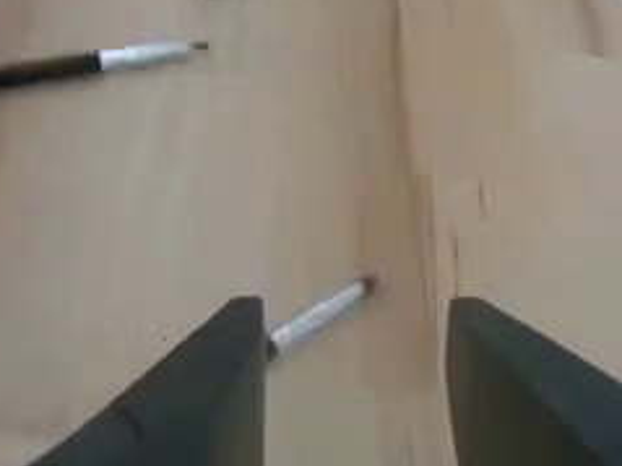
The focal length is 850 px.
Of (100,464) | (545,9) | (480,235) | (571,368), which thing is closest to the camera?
(100,464)

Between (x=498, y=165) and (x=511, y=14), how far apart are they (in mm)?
76

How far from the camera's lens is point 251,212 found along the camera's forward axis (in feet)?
0.81

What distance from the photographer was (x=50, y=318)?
0.714ft

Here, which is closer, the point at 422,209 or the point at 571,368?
the point at 571,368

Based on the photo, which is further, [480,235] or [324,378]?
[480,235]

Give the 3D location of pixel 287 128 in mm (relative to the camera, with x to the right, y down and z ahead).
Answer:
(-8, -33, 268)

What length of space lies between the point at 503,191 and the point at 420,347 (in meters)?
0.07

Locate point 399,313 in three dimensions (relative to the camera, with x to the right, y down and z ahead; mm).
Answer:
(24, 22, 239)

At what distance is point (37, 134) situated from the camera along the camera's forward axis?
0.817 ft

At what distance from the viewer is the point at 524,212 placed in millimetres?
268

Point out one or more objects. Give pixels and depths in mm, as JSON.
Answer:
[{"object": "thin brush", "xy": [318, 313], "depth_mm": 231}]

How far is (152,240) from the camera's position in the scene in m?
0.24

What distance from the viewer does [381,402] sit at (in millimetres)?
223

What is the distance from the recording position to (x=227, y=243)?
0.24 m

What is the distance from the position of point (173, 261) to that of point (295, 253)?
0.04m

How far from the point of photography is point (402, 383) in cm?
22.7

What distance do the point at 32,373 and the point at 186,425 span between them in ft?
0.50
